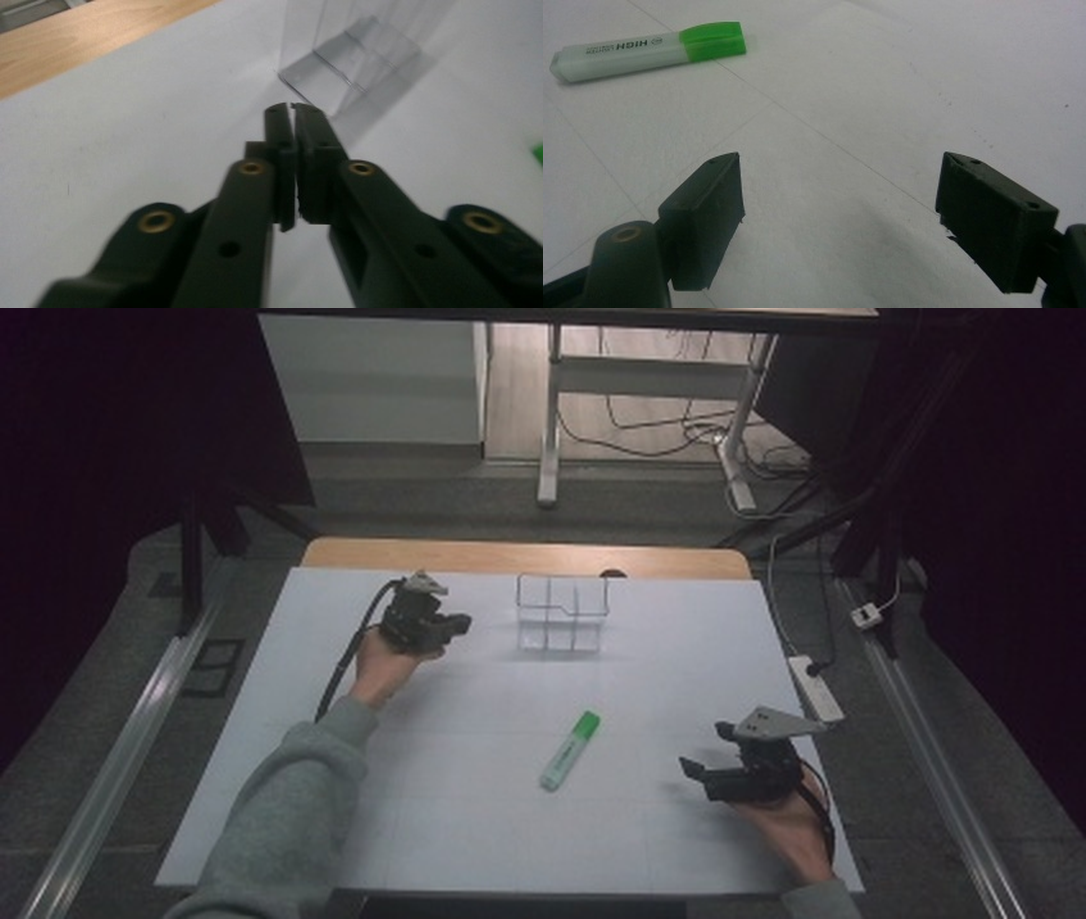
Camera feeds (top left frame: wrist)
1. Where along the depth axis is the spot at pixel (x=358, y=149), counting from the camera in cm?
19.0
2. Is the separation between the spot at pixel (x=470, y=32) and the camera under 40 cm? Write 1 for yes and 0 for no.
1
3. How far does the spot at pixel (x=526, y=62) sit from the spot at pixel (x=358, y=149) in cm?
19.6
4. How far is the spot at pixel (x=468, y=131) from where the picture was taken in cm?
20.4
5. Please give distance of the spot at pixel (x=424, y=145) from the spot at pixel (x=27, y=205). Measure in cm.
25.1
